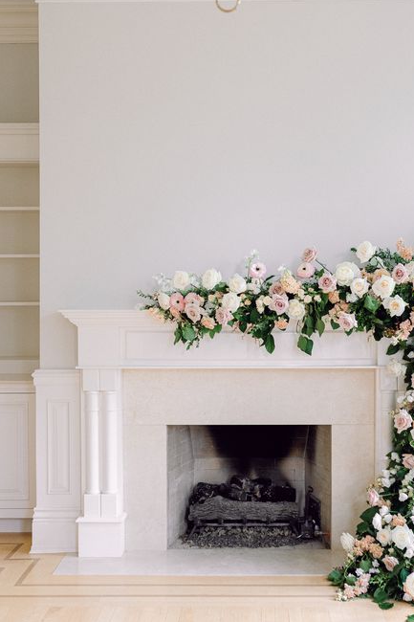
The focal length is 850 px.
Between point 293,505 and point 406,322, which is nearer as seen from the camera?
point 406,322

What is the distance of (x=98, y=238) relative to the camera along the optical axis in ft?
14.6

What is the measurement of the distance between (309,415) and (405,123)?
63.4 inches

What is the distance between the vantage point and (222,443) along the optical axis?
5.03 metres

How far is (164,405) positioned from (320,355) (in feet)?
2.84

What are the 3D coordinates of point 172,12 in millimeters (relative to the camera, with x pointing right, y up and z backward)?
(-181, 1562, -4379)

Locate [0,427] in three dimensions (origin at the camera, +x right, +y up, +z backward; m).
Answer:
(-1.15, -0.65, -4.81)

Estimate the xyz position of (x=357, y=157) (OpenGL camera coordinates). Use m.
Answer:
(0.78, 0.80, -4.36)

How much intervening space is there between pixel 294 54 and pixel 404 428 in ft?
6.54

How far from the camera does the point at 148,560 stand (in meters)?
4.39

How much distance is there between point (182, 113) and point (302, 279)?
108 centimetres

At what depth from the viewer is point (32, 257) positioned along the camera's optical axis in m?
5.23

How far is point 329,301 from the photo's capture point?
4175 mm

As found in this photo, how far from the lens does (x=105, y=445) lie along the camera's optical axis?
445 centimetres

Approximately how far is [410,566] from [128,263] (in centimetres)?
203

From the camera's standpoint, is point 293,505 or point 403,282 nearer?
point 403,282

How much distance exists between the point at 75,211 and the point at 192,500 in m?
1.81

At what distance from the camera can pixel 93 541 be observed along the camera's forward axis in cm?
444

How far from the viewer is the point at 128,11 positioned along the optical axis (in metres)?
4.39

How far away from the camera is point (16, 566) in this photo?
434cm
